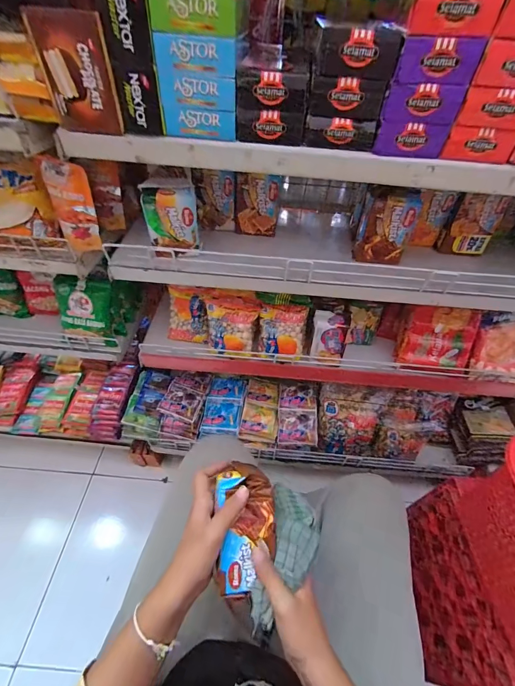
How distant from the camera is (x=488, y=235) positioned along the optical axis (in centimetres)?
58.9

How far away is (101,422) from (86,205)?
0.548 meters

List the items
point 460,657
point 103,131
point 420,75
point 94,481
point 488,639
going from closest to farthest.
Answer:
1. point 420,75
2. point 103,131
3. point 488,639
4. point 460,657
5. point 94,481

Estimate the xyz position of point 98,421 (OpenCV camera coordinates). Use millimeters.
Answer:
(-411, 204, 839)

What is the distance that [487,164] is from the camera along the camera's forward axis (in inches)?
15.54

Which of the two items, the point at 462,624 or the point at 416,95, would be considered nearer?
the point at 416,95

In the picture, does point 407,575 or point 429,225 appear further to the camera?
point 429,225

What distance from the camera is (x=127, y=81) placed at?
1.197 feet

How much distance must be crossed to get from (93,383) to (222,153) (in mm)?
760

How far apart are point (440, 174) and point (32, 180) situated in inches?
23.76

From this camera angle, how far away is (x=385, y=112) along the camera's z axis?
369 millimetres

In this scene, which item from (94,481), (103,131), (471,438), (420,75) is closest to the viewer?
(420,75)

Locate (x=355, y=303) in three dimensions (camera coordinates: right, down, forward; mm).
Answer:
(213, -87, 703)

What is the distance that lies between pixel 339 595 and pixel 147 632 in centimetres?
36.6

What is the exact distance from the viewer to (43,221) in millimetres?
542

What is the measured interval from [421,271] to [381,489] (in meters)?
0.406

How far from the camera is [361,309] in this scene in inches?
28.18

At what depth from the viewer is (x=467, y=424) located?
0.874 metres

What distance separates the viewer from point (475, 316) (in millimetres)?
686

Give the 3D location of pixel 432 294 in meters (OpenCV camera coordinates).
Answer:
(0.298, -0.082, 0.552)

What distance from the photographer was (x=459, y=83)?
1.123 feet

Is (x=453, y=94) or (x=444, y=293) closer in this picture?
(x=453, y=94)

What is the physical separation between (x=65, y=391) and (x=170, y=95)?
2.712ft
